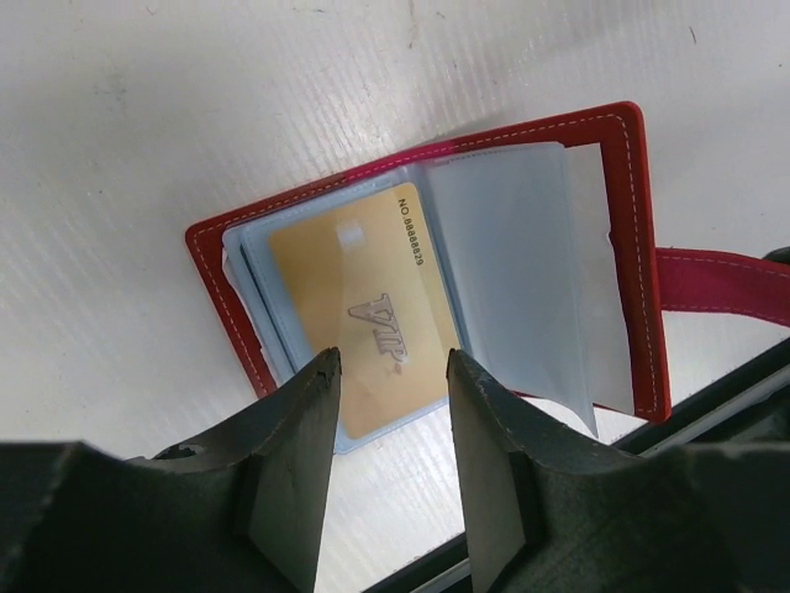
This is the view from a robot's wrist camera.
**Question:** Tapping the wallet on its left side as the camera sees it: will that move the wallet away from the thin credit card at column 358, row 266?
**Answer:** yes

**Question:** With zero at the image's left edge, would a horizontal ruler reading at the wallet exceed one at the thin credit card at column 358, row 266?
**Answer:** yes

